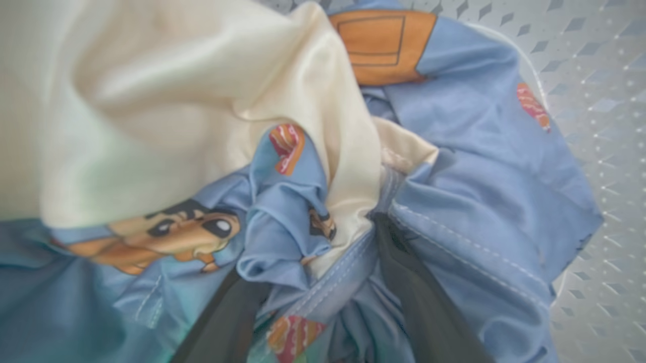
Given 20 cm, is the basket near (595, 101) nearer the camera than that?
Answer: Yes.
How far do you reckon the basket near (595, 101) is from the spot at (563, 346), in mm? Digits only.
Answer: 105
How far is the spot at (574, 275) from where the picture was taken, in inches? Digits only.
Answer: 4.4
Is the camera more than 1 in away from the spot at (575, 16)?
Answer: Yes.
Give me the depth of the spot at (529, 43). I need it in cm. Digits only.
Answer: 8.9
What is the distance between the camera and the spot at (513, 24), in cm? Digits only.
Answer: 8.8
